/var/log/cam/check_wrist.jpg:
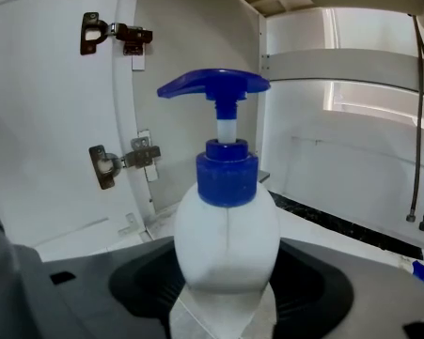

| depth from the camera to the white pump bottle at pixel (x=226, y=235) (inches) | 2.5 |
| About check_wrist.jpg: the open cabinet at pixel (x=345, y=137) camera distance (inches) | 11.4 |
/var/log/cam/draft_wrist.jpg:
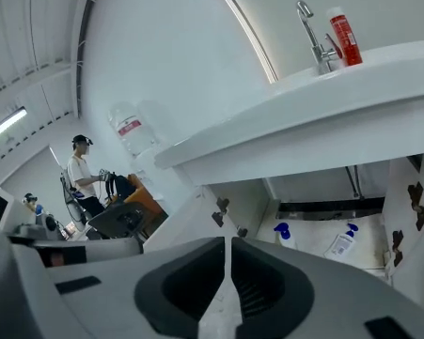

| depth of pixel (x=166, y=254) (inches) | 3.1 |
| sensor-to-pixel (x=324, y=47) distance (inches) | 12.5 |
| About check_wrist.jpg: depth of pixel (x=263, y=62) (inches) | 14.2 |
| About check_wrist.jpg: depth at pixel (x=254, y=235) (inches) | 2.5 |
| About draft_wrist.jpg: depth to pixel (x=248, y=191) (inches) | 26.3 |
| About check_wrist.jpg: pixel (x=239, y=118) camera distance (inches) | 14.5 |
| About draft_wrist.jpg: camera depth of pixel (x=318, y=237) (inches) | 18.4 |
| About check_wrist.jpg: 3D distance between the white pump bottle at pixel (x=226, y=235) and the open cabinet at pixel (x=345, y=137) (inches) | 17.5 |
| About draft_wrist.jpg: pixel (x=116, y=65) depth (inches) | 41.8 |
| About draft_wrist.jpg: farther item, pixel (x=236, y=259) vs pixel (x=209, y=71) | pixel (x=209, y=71) |
